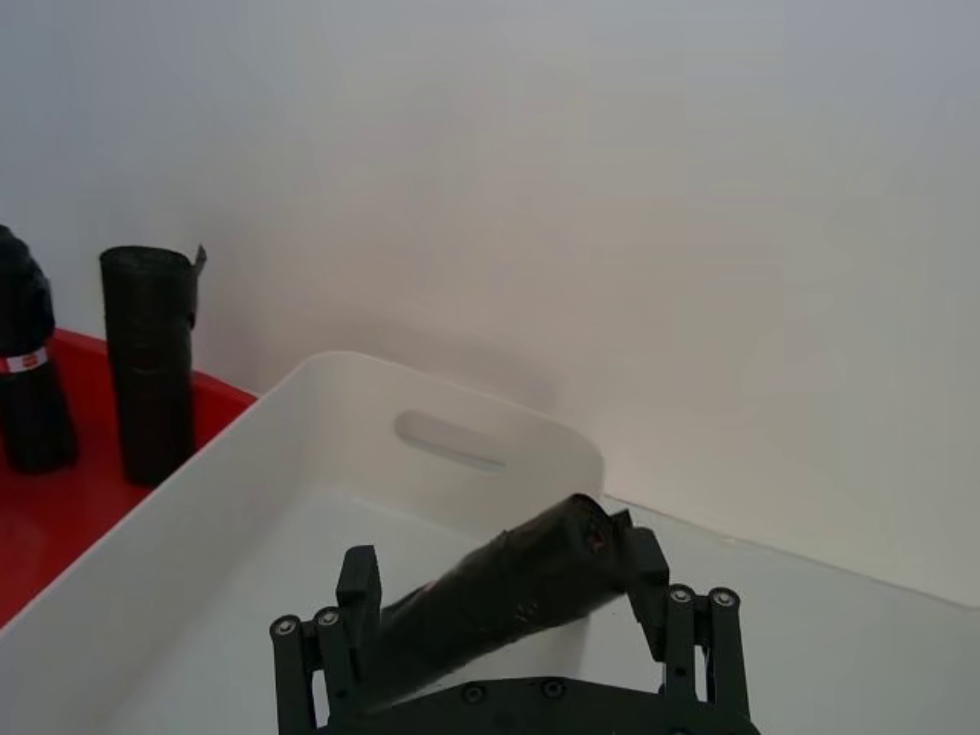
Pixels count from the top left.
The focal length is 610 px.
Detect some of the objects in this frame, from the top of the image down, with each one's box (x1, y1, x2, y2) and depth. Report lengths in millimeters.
- red tray: [0, 329, 256, 626]; 365 mm
- white plastic bin: [0, 354, 602, 735]; 290 mm

